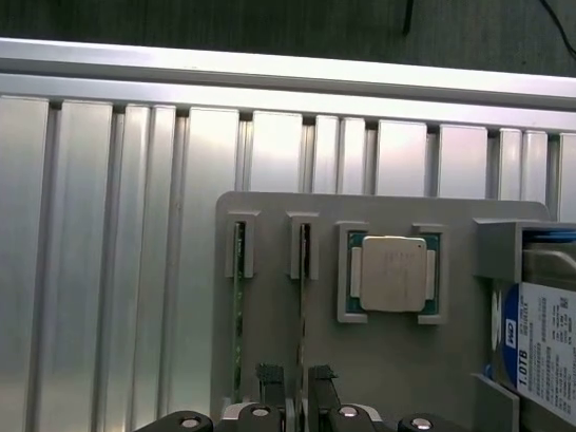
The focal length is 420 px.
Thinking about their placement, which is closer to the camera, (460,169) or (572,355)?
(572,355)

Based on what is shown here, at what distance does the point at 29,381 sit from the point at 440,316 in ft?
0.822

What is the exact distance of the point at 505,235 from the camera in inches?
9.05

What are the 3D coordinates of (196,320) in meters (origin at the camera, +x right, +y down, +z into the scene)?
(-0.056, 0.064, 0.251)

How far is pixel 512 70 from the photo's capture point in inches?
46.47

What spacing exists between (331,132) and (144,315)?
16.3cm

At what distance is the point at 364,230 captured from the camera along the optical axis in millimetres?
243

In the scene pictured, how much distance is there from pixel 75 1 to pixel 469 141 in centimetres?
118.0

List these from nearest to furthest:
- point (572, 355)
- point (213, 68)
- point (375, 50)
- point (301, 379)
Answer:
point (572, 355) → point (301, 379) → point (213, 68) → point (375, 50)

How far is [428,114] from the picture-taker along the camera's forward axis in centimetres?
26.9

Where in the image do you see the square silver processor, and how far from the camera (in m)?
(392, 275), 0.240 m

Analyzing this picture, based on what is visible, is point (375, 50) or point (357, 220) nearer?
point (357, 220)

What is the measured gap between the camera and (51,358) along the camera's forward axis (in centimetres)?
24.7

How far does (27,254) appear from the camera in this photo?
0.248 meters

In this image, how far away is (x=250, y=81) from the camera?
0.878 ft

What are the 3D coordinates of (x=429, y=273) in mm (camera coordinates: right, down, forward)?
(82, 33, 243)

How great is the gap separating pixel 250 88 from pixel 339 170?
0.078 m

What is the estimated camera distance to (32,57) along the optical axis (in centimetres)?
25.4

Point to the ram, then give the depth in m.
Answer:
[303, 281], 0.226 m
